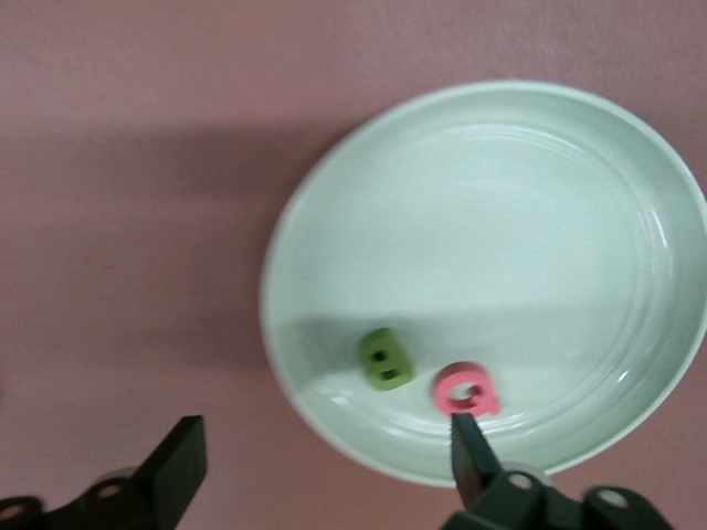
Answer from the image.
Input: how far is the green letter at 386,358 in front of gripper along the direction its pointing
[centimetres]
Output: About 5.4 centimetres.
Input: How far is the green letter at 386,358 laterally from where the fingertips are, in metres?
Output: Probably 0.027 metres to the right.
